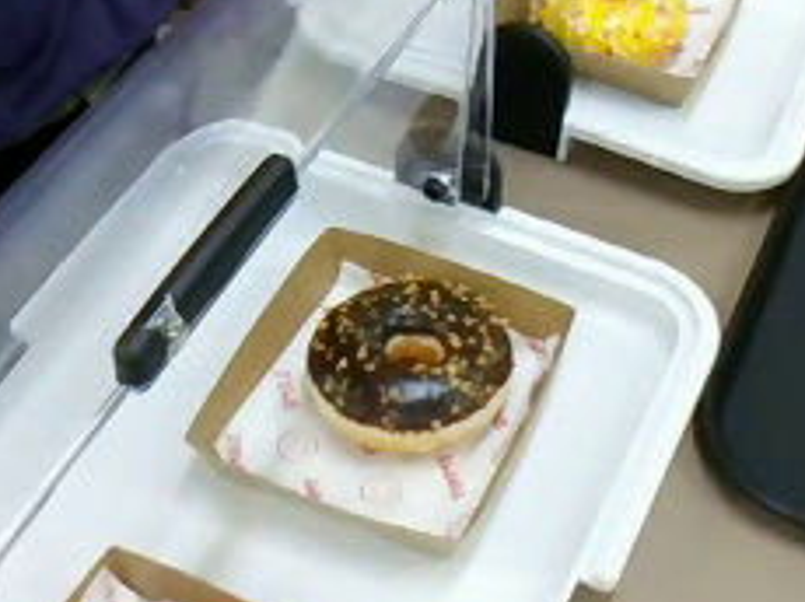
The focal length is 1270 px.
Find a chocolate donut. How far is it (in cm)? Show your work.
Position in the image: (411, 358)
Endpoints: (309, 365), (512, 365)
Span in pixels = 512 − 309 = 203 px
Physical span ≈ 9.2 cm
Depth = focal length × physical span / span in pixels = 1270 × 9.2 / 203 = 57.6 cm
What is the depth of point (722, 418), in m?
0.60
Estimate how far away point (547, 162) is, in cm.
69.5
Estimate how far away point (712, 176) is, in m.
0.67
